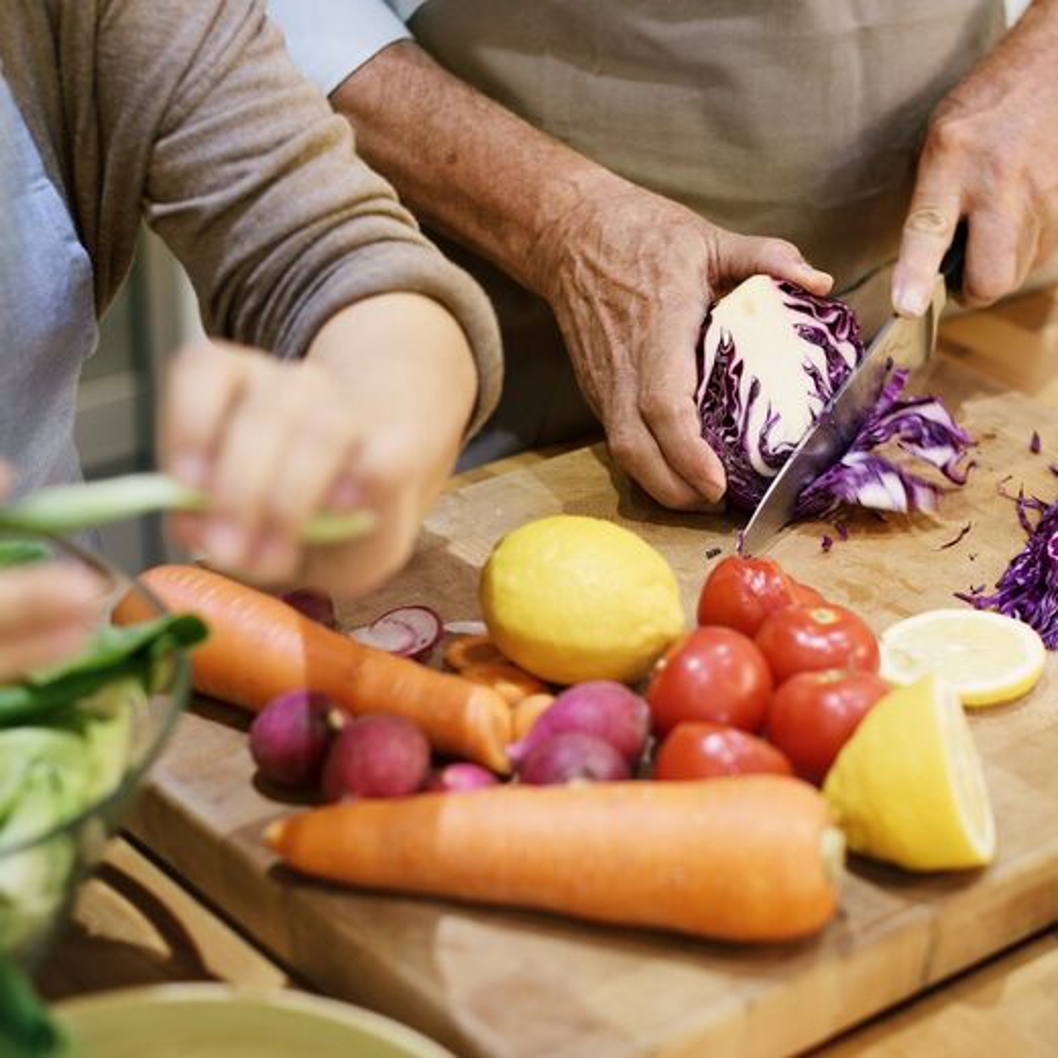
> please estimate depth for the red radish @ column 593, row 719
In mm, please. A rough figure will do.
1013 millimeters
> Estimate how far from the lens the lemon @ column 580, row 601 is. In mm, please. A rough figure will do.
1073 millimeters
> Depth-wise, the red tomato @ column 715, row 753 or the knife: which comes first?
The red tomato
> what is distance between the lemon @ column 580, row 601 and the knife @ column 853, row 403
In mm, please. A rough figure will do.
294 millimeters
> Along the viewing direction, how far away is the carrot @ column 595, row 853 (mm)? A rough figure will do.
958 millimeters
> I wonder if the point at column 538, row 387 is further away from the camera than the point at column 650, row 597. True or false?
True
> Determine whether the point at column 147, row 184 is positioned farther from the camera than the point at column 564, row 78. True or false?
False
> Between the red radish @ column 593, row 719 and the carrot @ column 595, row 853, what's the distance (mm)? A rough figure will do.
70 millimeters
